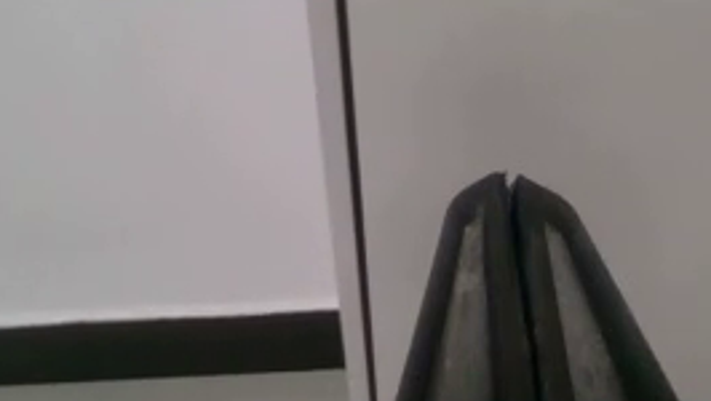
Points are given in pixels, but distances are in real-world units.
<question>Between pixel x=562, y=153 and pixel x=709, y=94, what's the distance?</question>
<answer>5.3 cm</answer>
<question>What depth would a depth sensor at the camera report for pixel x=562, y=153?</question>
<answer>30.3 cm</answer>
<question>Say how far pixel x=86, y=306 is from pixel x=97, y=57.</question>
<answer>22.9 cm</answer>
